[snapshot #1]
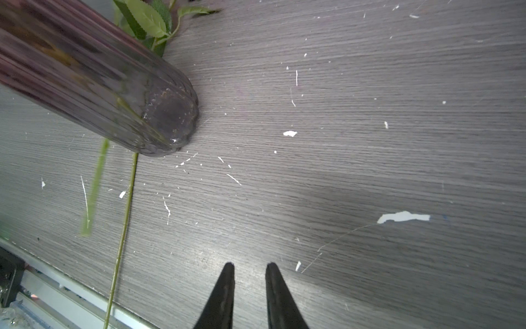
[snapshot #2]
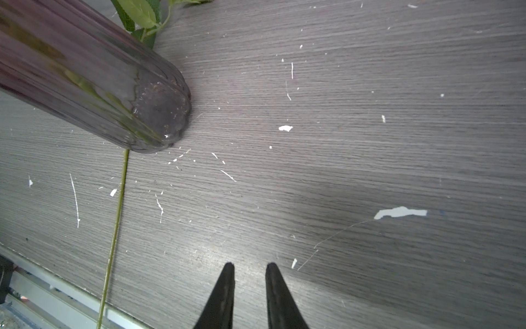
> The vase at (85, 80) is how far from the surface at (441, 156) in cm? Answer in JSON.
{"result_cm": 28.2}
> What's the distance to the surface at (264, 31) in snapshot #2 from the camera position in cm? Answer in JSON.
{"result_cm": 20.3}
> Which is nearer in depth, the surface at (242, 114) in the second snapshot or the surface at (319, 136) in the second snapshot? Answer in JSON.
{"result": "surface at (319, 136) in the second snapshot"}
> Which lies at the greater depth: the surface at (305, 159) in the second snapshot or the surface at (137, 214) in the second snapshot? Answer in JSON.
{"result": "surface at (137, 214) in the second snapshot"}
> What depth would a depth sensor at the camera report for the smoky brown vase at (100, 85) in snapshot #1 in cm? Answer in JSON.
{"result_cm": 15.4}
